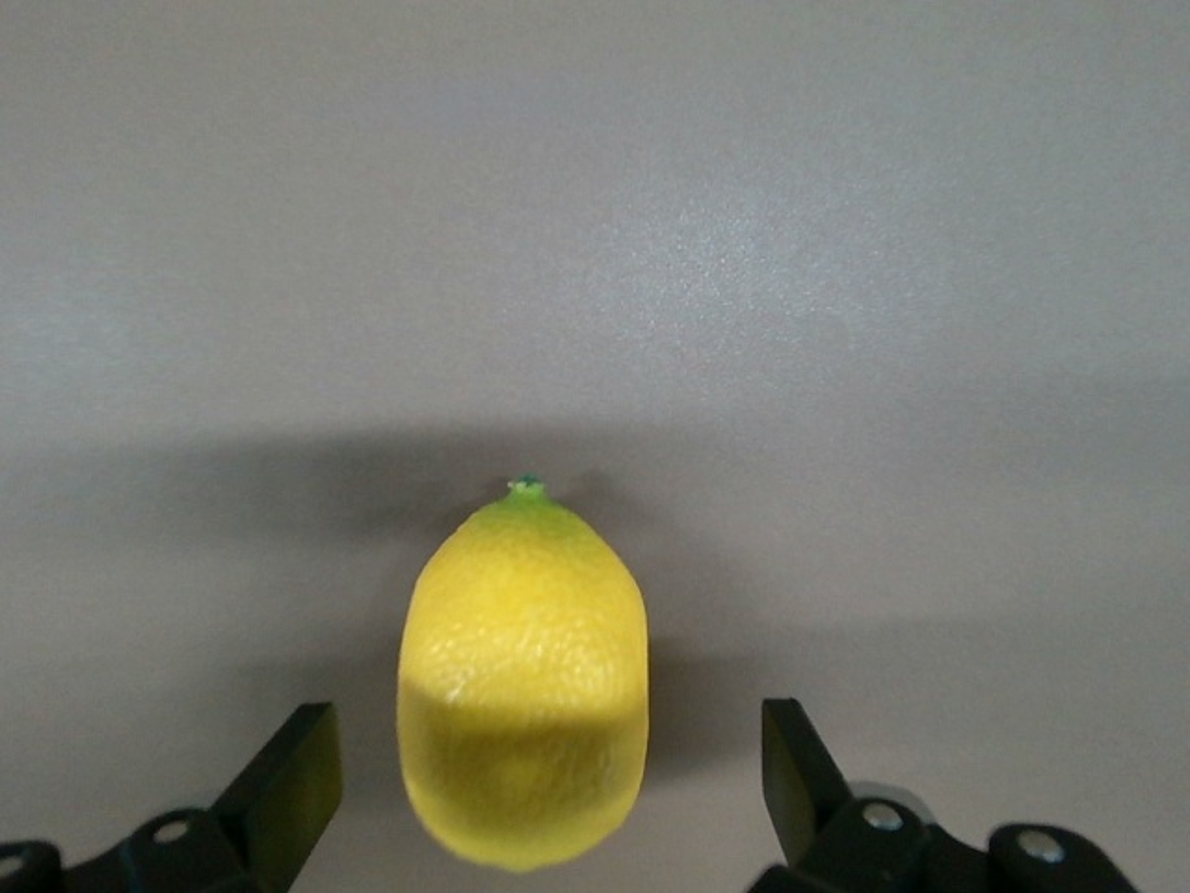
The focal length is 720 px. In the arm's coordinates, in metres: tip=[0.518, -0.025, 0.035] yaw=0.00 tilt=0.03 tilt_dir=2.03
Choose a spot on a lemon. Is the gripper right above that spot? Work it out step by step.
Lemon: at (525, 687)
Going straight down, the gripper lands at: (551, 711)
Gap right in the picture ≈ -0.004 m
Gap up in the picture ≈ 0.012 m
Picture right, in the arm's axes = (cos(yaw), sin(yaw)) = (cos(0.00), sin(0.00)) = (1.000, 0.000)
Picture up, in the arm's axes = (-sin(yaw), cos(yaw)) = (0.000, 1.000)
Move = gap right × picture right + gap up × picture up = -0.004 × (1.000, 0.000) + 0.012 × (0.000, 1.000) = (-0.004, 0.012) m
Target = tip + move = (0.518, -0.025) + (-0.004, 0.012) = (0.514, -0.013) m
Length of the move = √((-0.004)² + 0.012²) = 0.013 m
Lined up (within 0.02 m)? 0.013 < 0.02, so yes
